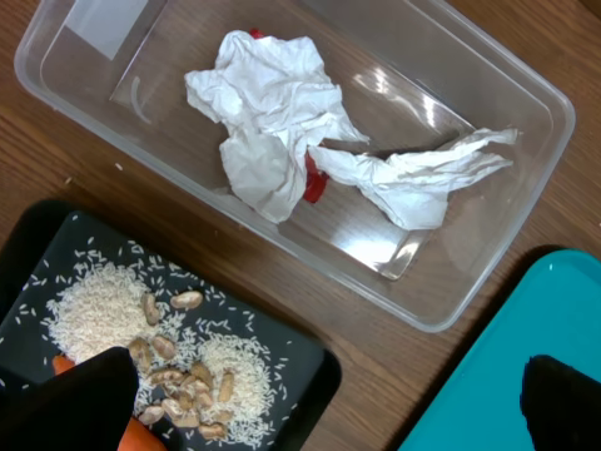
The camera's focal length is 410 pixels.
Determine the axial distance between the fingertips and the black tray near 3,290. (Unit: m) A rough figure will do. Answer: 0.20 meters forward.
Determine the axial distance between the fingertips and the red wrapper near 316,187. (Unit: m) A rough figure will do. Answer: 0.23 meters forward.
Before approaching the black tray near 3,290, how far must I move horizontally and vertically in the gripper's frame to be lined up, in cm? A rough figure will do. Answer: To center the black tray near 3,290 on the tool axis, the gripper moves 26 centimeters to the left and 11 centimeters down.
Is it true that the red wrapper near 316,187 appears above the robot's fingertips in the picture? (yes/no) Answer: Yes.
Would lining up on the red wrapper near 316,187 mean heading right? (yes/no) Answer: no
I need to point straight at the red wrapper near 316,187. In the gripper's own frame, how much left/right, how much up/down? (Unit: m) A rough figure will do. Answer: Move the gripper 0.01 meters to the left and 0.04 meters down.
